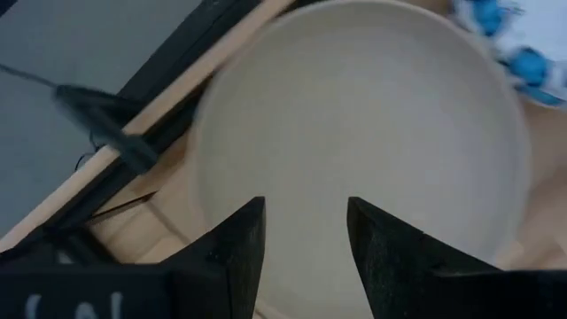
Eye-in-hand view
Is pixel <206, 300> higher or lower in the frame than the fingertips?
lower
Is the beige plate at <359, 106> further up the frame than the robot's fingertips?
yes
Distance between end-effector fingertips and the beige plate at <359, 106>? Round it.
11 centimetres
